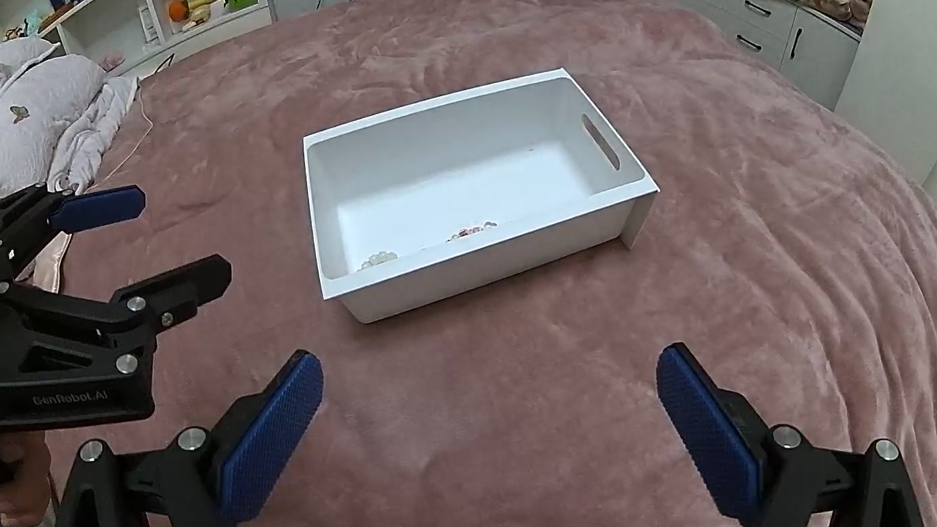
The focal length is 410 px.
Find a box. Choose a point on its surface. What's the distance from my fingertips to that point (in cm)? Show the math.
Where the fingertips would meet: pixel (495, 344), depth ≈ 12.9 cm
Box: pixel (423, 290), depth ≈ 35.0 cm
Ahead = object depth - fingertip depth = 35.0 - 12.9 = 22.1 cm
Right of the fingertips ≈ -6.0 cm
Down from the fingertips ≈ 1.5 cm
Distance = √(ahead² + right² + down²) = √(22.1² + (-6.0)² + 1.5²) = 22.9 cm
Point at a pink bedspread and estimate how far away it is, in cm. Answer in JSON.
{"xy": [726, 221], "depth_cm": 42.2}
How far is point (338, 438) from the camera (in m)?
0.300
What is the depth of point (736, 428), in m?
0.071
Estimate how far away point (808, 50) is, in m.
1.134
